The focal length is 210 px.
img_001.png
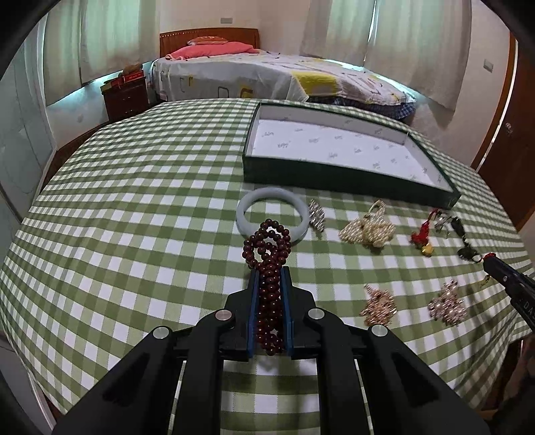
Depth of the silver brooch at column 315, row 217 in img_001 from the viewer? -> approx. 193 millimeters
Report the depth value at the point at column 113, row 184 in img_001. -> approx. 217 millimeters
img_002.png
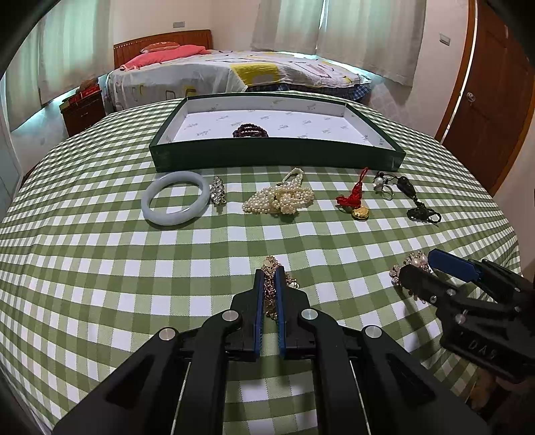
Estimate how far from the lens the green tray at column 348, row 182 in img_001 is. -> approx. 219 millimeters
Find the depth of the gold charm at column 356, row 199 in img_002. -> approx. 188 millimeters
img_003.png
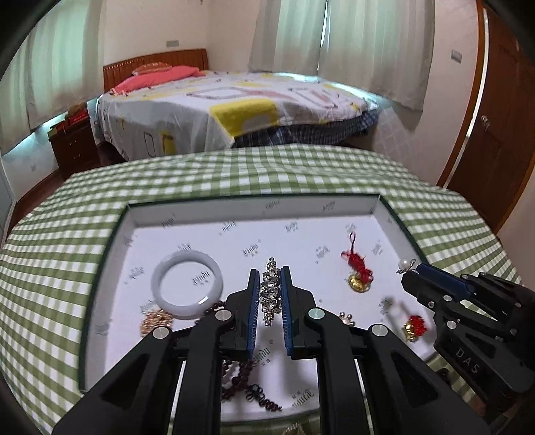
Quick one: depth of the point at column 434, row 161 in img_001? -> approx. 274 millimeters
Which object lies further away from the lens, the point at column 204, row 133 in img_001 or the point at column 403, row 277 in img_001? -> the point at column 204, row 133 in img_001
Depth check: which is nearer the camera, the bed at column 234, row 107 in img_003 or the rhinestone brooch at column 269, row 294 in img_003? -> the rhinestone brooch
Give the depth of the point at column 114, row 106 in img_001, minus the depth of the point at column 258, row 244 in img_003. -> 1057 millimeters
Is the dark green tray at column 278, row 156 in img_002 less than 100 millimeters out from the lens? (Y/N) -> N
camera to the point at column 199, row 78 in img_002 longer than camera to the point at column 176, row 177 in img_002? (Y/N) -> Y
